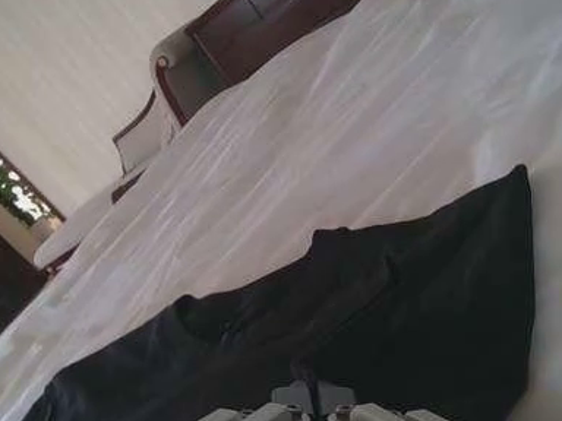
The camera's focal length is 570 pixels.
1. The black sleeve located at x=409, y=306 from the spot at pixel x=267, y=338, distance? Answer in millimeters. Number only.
125
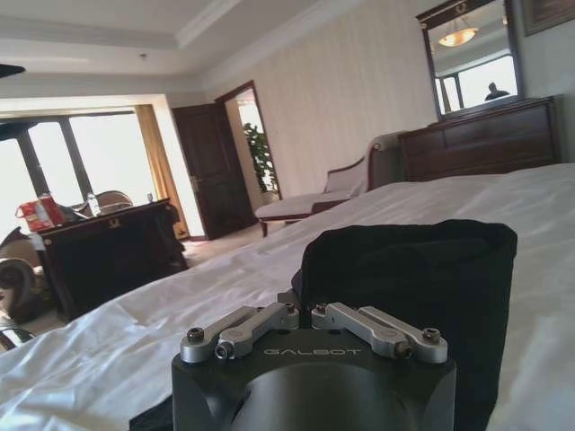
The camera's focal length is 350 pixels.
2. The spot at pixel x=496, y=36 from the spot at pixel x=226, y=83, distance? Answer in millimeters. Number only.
3440
